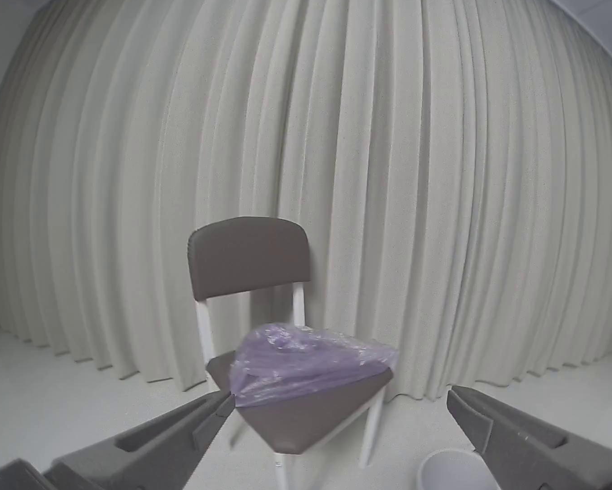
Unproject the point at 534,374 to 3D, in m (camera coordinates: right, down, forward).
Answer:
(1.352, 0.732, 0.854)

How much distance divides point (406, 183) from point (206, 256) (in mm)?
731

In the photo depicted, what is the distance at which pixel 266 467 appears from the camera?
567 millimetres

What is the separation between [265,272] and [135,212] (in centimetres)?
68.7

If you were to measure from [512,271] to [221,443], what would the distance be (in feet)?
4.851

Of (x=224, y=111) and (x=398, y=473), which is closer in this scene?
(x=398, y=473)

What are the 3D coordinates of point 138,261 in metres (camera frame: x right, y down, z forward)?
(-0.750, 0.052, 0.935)

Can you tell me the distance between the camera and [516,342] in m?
0.871

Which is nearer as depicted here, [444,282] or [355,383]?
[355,383]

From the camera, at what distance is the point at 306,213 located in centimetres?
86.1

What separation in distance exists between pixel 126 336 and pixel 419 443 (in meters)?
1.466

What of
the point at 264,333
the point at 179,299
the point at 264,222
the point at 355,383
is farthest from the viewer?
the point at 179,299

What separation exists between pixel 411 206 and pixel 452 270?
325 mm

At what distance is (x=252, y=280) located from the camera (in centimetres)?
67.0

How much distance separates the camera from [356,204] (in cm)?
84.5

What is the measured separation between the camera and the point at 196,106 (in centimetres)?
84.2

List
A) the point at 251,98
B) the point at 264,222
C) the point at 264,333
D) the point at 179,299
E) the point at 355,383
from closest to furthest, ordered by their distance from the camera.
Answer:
the point at 355,383 < the point at 264,333 < the point at 264,222 < the point at 251,98 < the point at 179,299

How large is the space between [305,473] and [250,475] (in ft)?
0.597

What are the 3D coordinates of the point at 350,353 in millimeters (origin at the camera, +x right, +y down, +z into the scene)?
(106, 264, 522)

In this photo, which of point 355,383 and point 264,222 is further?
point 264,222

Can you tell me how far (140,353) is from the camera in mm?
1010

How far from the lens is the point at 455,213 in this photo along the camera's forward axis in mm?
814

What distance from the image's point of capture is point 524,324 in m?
0.844
